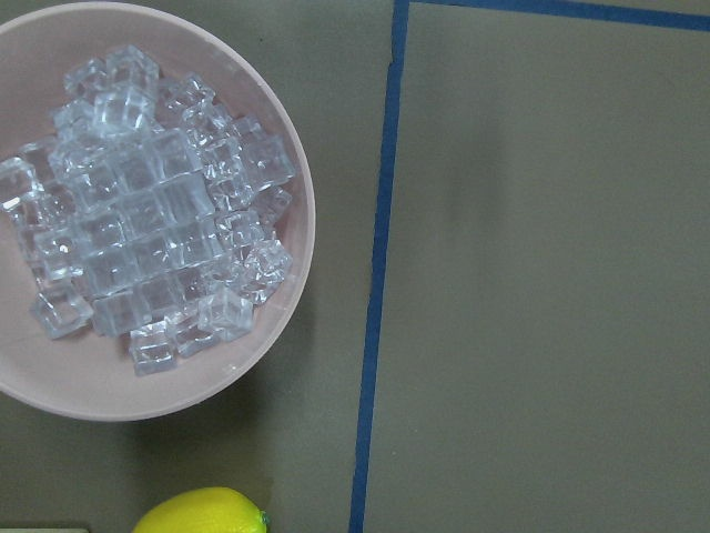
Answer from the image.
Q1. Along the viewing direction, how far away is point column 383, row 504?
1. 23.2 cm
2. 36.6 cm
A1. 2

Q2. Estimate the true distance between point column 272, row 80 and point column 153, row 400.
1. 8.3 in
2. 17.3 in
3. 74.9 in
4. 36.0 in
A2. 1

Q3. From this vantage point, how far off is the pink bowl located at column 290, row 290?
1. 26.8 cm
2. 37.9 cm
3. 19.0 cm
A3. 1

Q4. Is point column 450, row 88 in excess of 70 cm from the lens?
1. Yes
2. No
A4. 2

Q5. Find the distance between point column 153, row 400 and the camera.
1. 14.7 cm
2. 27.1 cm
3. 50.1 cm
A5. 2

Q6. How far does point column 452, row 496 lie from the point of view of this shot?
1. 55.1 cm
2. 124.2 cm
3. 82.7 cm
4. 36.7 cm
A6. 4

